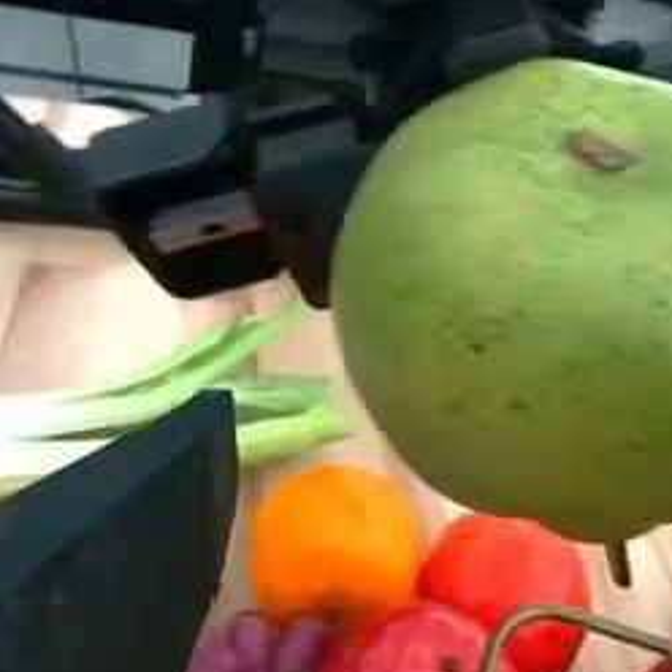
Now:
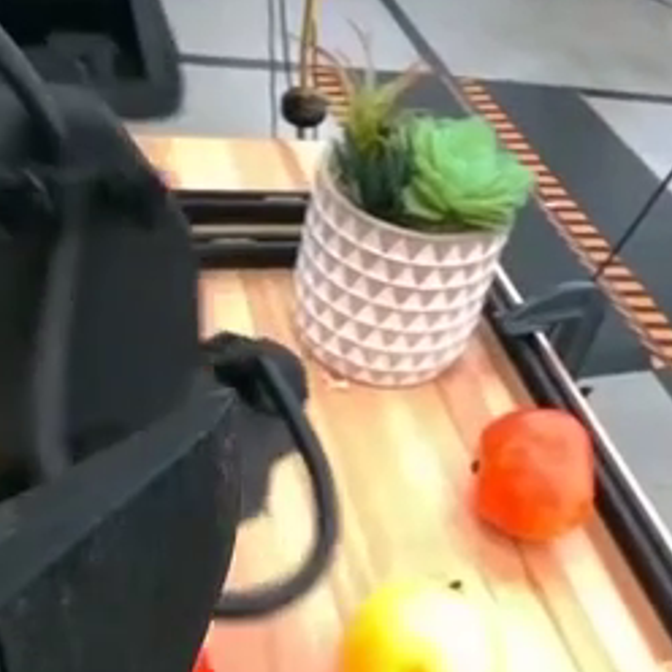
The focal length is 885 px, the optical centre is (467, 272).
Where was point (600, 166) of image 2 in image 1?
out of view
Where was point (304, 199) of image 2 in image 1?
hidden
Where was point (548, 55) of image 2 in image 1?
out of view
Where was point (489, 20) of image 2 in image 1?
hidden
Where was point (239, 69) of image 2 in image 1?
hidden
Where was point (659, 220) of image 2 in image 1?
out of view
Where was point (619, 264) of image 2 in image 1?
out of view
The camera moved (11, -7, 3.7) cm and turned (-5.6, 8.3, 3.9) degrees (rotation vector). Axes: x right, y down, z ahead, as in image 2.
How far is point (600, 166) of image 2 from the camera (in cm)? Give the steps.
In image 1: out of view, so can't triangulate
Depth by eye ≈ 274.2 cm
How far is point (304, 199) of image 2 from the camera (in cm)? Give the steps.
In image 1: hidden, so can't triangulate
Depth by eye ≈ 70.4 cm
